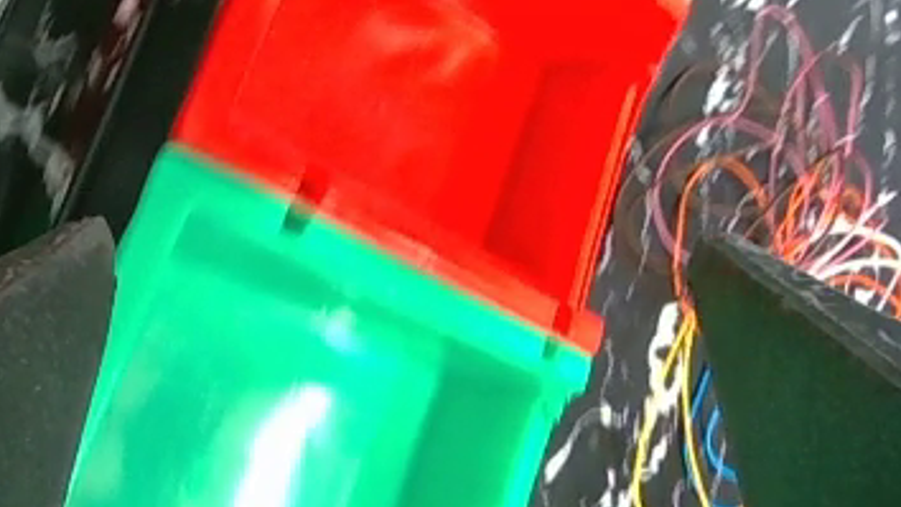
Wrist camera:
Q1. Identify whether the green plastic bin seen at (319,431) is left or right of the gripper in the image.
A1. left

Q2. how far forward along the gripper's axis is the green plastic bin seen at (319,431) relative to the finger tips
Give it in centimeters.
A2. about 4.7cm

